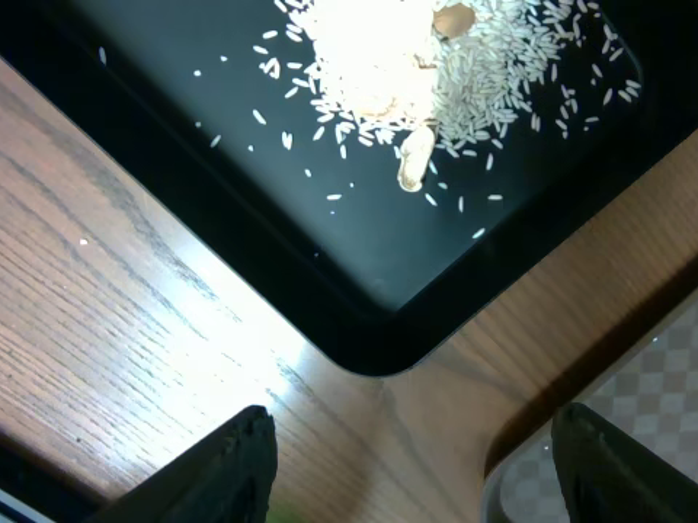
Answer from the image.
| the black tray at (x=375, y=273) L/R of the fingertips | left |
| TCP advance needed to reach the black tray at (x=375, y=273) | 126 mm |
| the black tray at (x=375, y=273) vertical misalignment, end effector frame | down: 30 mm |
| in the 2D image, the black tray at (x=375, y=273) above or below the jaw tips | above |
